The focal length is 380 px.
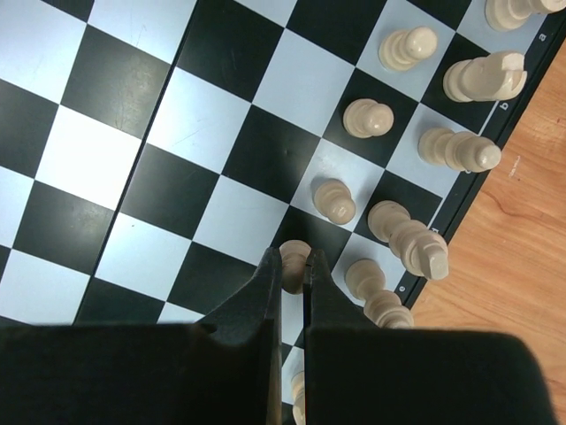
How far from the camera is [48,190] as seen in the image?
6.21 inches

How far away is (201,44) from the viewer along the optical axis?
0.479 ft

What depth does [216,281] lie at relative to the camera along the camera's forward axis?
0.173 meters

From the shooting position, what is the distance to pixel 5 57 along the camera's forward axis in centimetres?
14.4

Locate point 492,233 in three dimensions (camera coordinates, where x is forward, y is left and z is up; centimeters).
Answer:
(19.3, -11.1, -1.1)

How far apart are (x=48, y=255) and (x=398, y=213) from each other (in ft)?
0.480

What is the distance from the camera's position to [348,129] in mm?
153

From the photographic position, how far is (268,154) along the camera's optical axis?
0.159 metres

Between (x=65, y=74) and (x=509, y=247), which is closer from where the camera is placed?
(x=65, y=74)

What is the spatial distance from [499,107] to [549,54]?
3.0cm

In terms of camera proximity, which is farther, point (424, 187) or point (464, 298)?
point (464, 298)

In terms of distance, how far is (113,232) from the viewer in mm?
164

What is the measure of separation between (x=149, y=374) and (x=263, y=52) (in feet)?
0.454

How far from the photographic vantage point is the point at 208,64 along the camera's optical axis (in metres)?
0.148

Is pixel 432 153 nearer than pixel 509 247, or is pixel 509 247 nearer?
pixel 432 153

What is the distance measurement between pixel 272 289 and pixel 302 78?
0.296ft

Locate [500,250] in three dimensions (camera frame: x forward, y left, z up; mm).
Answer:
(195, -118, -20)

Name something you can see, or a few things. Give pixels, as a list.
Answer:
- cream pawn [294, 253]
